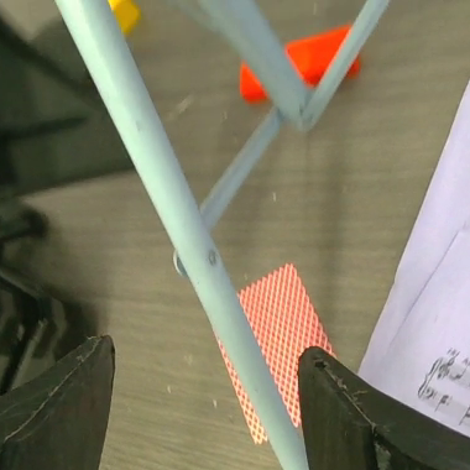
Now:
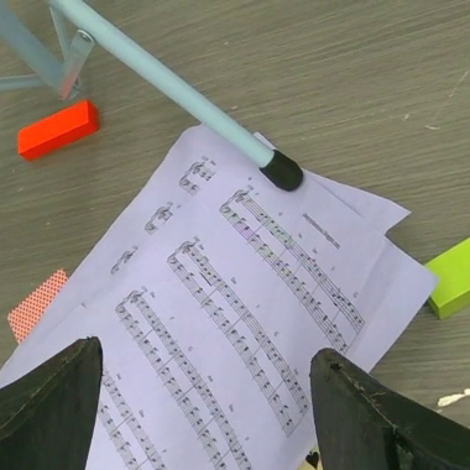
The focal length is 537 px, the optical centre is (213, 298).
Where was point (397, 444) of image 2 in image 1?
on the gripper
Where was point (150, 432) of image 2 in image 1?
out of view
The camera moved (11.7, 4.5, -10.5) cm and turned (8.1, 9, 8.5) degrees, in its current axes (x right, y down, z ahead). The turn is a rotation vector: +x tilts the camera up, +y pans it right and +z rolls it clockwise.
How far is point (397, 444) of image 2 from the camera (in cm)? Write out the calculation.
Same point in image 1: it moves with the camera, so can't triangulate
Depth by eye ≈ 8.2 cm
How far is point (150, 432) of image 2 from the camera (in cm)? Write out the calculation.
Same point in image 1: out of view, so can't triangulate
Depth by eye ≈ 35.0 cm
